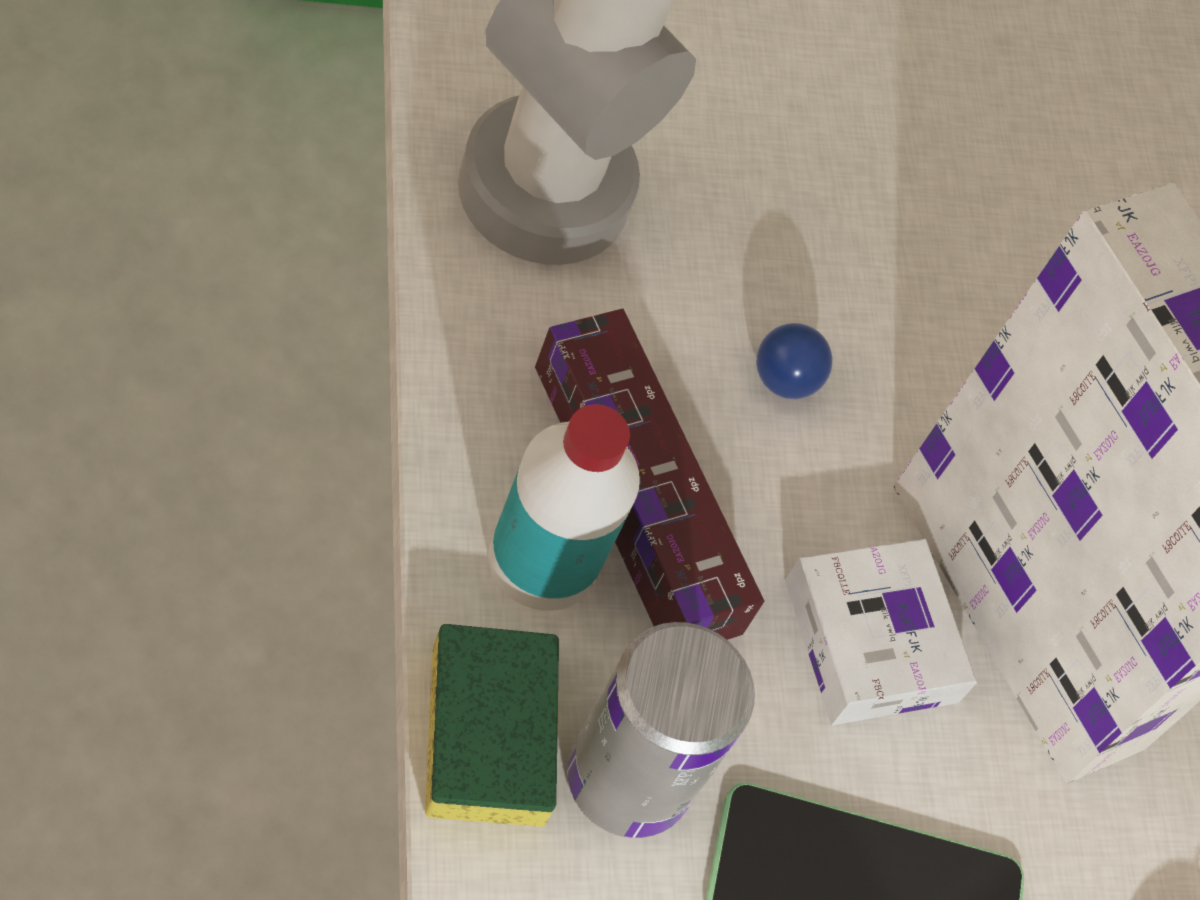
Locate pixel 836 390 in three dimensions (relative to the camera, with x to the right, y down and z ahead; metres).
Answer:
(0.135, -0.034, 1.288)

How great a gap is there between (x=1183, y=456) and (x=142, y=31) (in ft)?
4.893

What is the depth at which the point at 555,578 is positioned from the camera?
1146 millimetres

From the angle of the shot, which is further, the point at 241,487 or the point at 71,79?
the point at 71,79

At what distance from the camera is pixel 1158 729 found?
1.177 meters

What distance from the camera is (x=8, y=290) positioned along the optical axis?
2081 millimetres

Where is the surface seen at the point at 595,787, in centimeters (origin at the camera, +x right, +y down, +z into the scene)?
(-0.2, 16.4, 109.7)

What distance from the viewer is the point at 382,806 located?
191.6 centimetres

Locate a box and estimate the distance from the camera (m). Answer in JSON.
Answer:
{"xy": [879, 631], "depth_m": 1.182}

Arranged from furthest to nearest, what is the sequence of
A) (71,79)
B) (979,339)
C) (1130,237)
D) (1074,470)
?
(71,79) > (979,339) > (1074,470) > (1130,237)

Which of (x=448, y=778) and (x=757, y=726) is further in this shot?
(x=757, y=726)

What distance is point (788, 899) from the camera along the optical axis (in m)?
1.122

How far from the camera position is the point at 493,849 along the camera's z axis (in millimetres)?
1110

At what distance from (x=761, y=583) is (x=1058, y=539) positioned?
0.168 m

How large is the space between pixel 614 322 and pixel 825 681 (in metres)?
0.224

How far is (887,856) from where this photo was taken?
1.144 m

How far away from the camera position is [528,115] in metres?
1.222

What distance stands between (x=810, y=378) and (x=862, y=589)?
128 mm
